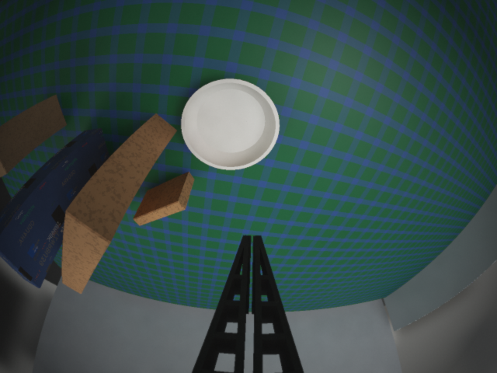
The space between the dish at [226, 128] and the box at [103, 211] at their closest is 9 millimeters.
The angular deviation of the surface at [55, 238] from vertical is 0°.
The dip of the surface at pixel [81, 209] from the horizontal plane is 90°.
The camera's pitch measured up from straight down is 38°.
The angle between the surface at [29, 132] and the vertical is 0°.
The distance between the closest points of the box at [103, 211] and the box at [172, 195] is 14 millimeters.
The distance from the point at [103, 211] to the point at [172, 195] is 91 millimeters.
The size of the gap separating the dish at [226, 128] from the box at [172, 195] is 26 millimeters.
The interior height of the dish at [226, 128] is 13 millimeters.
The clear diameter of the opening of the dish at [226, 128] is 69 millimeters.
